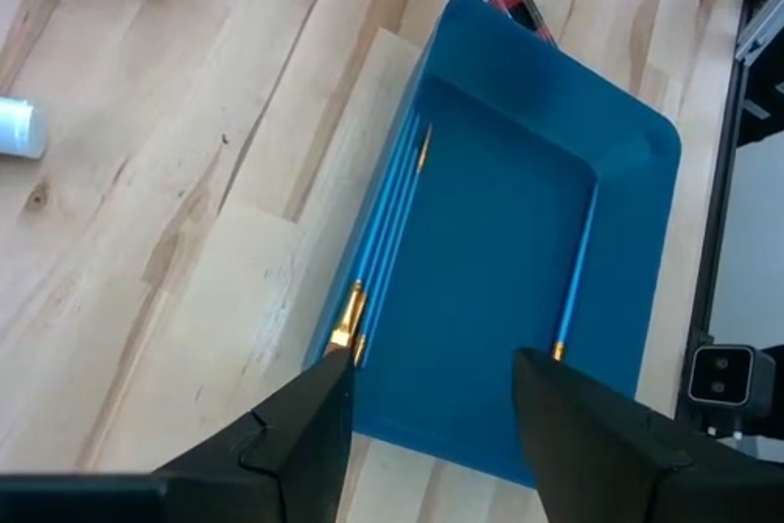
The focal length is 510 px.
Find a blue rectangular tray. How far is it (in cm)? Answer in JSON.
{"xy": [540, 133], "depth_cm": 37.7}
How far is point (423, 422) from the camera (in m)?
0.31
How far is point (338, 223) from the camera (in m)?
0.31
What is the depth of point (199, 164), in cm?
28.9
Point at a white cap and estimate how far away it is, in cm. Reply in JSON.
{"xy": [8, 123], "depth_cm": 23.3}
